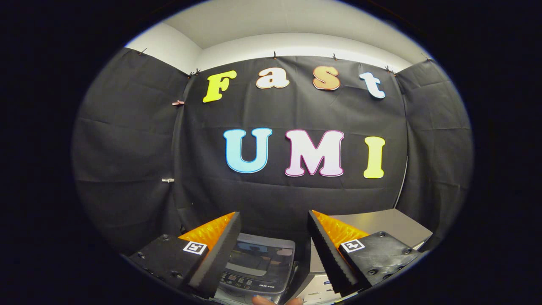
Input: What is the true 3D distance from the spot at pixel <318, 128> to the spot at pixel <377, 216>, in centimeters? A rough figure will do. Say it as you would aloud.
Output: sixty-three centimetres
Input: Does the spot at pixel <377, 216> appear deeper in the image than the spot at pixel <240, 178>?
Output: no
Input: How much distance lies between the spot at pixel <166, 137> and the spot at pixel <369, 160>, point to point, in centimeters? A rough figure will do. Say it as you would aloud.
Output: one hundred forty-eight centimetres
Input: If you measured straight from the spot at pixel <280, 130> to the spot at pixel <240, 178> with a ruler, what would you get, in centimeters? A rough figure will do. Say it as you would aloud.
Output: forty-three centimetres
